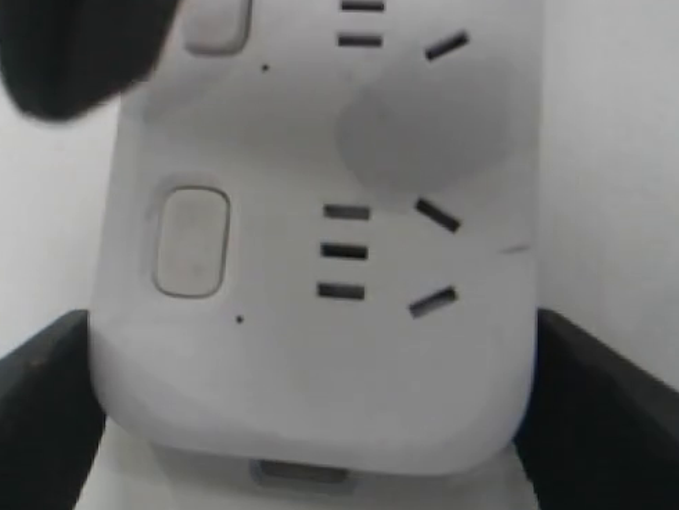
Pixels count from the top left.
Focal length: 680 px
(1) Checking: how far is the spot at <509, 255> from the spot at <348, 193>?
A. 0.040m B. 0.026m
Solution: B
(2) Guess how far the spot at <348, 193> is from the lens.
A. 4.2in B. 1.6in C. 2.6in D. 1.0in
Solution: A
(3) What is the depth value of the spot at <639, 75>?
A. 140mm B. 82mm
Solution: A
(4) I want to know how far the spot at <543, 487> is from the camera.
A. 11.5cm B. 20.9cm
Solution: A
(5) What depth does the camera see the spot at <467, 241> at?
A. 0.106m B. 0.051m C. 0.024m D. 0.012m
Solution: A
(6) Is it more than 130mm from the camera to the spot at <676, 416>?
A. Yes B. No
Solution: B
